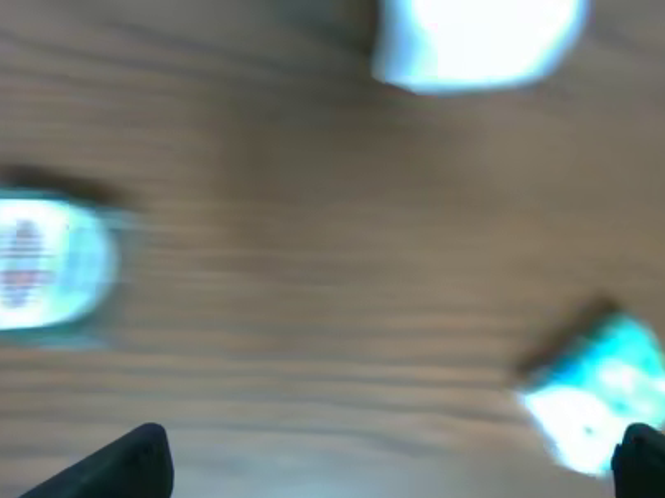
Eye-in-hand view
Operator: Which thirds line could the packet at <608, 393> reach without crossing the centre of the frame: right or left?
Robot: Right
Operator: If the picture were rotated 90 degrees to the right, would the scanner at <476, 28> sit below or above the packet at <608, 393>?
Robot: Above
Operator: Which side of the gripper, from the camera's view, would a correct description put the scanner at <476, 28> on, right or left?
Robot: Right
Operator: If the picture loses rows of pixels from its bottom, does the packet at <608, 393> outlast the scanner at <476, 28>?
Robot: No
